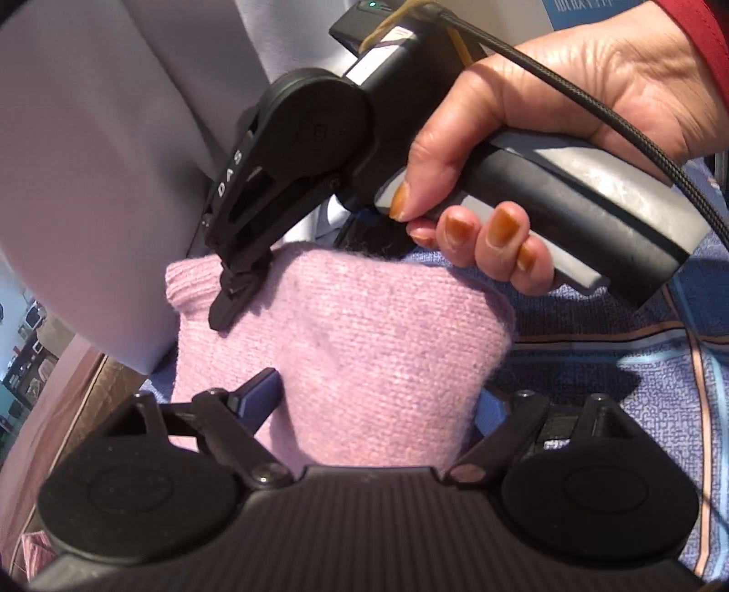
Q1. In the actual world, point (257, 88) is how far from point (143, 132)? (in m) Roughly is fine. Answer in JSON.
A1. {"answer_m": 0.10}

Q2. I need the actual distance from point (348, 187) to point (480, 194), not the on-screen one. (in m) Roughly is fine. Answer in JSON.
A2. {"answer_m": 0.05}

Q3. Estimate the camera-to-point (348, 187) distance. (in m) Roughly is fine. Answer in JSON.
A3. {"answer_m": 0.14}

